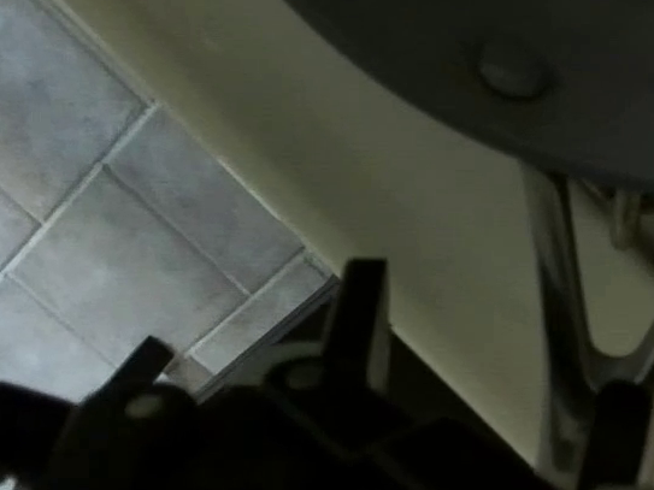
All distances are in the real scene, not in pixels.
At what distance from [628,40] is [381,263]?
68 millimetres

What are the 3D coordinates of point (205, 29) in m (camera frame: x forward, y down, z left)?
(0.239, -0.057, 0.031)

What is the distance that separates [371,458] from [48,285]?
1502 mm

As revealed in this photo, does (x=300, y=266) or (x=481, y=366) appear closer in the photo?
(x=481, y=366)

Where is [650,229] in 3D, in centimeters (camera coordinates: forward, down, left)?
(23.1, -0.4, -8.8)

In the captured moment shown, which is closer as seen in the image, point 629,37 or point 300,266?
point 629,37

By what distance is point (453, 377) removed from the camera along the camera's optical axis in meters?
0.27

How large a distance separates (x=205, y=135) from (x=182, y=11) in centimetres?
3.4

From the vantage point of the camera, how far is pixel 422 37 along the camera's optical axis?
0.17 metres

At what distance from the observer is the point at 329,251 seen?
0.853 ft

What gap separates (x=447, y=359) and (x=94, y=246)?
125.5cm

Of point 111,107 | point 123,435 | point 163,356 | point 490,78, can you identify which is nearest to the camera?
point 123,435

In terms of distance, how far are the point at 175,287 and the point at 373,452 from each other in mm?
1380

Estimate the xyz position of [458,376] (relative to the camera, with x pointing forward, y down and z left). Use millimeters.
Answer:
(269, 40, -40)

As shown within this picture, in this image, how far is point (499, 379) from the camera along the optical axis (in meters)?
0.27

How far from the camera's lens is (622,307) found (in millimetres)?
242

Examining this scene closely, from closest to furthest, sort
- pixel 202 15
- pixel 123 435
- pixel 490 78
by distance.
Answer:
pixel 123 435
pixel 490 78
pixel 202 15

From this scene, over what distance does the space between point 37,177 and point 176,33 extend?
1247 millimetres

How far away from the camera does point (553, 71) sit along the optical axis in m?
0.17

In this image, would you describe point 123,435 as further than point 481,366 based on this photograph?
No

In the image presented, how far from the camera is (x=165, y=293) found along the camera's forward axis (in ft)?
4.81

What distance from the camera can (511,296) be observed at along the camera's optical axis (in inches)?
10.07

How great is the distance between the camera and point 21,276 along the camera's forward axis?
1531 millimetres
